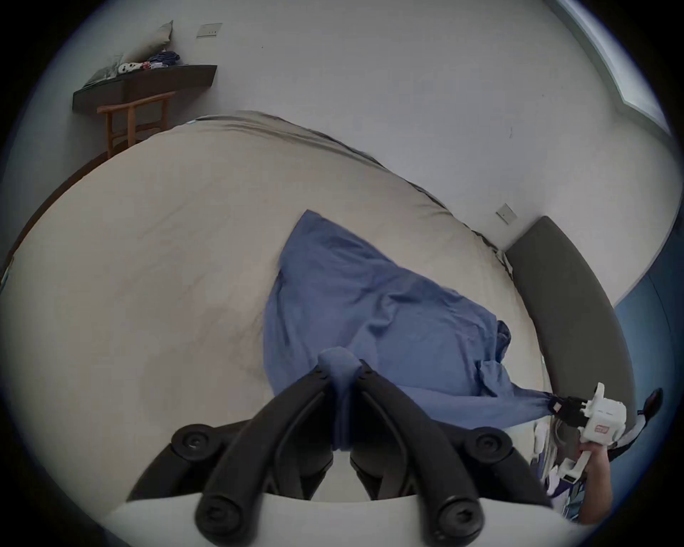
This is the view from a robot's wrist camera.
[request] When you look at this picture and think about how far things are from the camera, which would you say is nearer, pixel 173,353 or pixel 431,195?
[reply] pixel 173,353
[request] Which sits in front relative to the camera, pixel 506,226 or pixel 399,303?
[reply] pixel 399,303
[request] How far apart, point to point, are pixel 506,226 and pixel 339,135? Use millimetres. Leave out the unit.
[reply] 1254
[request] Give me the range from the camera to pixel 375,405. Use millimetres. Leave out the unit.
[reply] 68
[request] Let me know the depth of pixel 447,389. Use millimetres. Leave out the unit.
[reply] 292
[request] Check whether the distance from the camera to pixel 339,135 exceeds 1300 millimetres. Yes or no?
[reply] no
